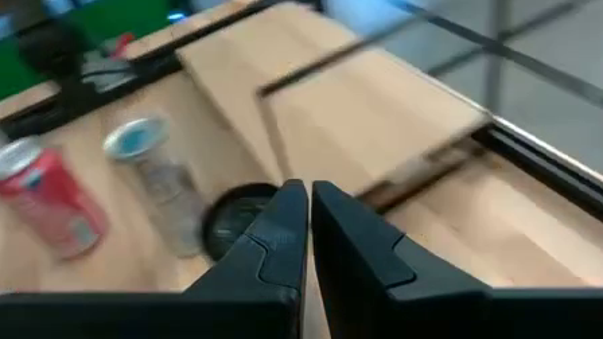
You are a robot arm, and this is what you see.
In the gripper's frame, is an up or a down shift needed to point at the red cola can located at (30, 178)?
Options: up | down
down
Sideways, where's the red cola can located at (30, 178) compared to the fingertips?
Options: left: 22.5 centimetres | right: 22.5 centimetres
left: 22.5 centimetres
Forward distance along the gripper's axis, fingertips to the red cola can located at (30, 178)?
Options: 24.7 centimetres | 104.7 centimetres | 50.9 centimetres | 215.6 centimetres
24.7 centimetres
